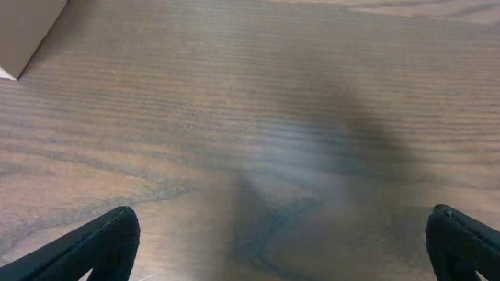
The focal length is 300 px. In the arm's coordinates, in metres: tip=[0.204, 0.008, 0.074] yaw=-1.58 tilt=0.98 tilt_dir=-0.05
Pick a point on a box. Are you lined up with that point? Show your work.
Box: at (29, 3)
Where the gripper would land if it went straight down: (270, 262)
Offset right in the picture: about -0.188 m
Offset up in the picture: about 0.171 m
Picture right, in the arm's axes = (cos(yaw), sin(yaw)) = (cos(-1.58), sin(-1.58)) = (-0.009, -1.000)
Picture up, in the arm's axes = (-sin(yaw), cos(yaw)) = (1.000, -0.009)
Move = offset right * picture right + offset up * picture up = -0.188 * (-0.009, -1.000) + 0.171 * (1.000, -0.009) = (0.173, 0.186) m
Goal = tip + move = (0.204, 0.008) + (0.173, 0.186) = (0.377, 0.194) m
Distance to move = sqrt(0.173^2 + 0.186^2) = 0.254 m
Lined up (within 0.02 m)? 0.254 >= 0.02, so no
